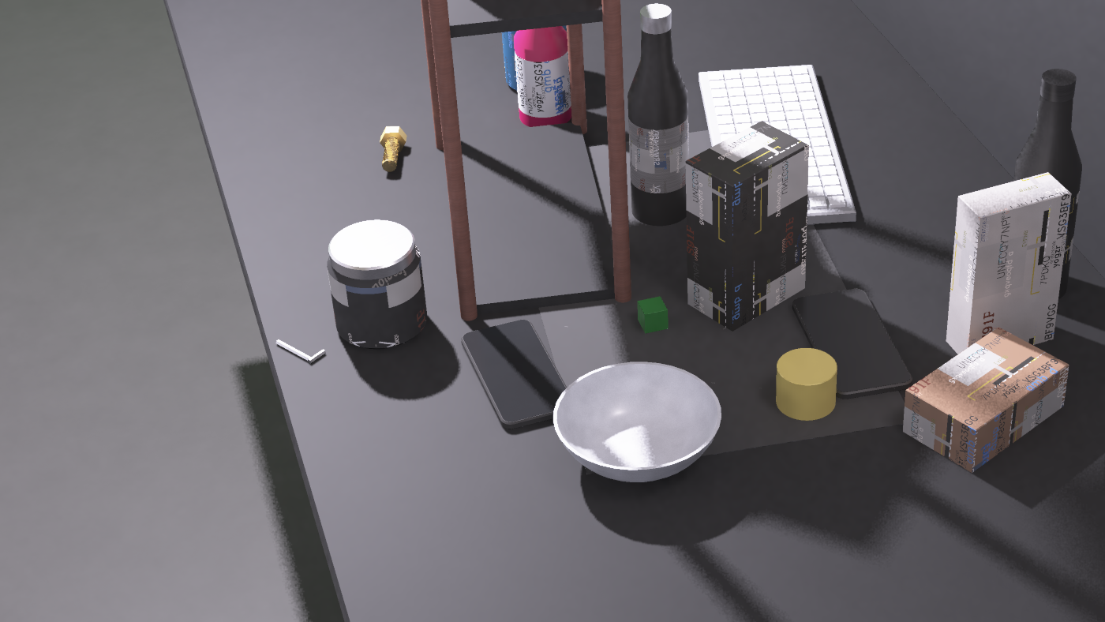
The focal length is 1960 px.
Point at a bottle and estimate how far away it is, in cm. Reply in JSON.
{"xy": [542, 76], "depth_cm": 213.4}
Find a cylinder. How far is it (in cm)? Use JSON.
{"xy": [806, 384], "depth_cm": 172.9}
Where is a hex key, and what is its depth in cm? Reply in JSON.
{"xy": [300, 353], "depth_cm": 186.6}
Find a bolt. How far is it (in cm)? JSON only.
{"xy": [391, 146], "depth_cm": 212.6}
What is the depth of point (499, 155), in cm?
211.2
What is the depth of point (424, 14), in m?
2.052
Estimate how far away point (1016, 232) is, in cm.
173.2
